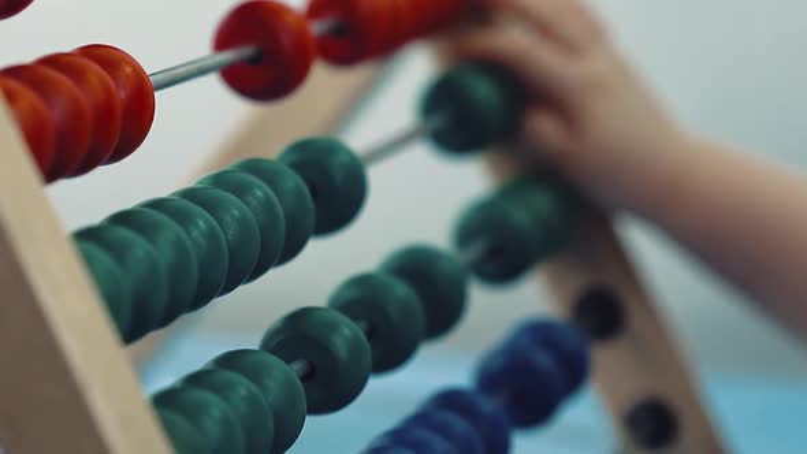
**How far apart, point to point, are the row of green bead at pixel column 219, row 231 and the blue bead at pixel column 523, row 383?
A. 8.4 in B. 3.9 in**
A

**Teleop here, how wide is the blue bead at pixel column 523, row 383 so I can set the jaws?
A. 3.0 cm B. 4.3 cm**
A

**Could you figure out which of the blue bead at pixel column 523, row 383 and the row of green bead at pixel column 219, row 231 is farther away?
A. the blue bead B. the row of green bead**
A

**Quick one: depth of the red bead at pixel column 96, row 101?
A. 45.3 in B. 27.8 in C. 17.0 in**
C

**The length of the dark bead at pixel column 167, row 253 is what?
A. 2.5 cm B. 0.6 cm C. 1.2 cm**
A

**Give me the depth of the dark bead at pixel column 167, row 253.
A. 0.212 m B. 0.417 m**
B

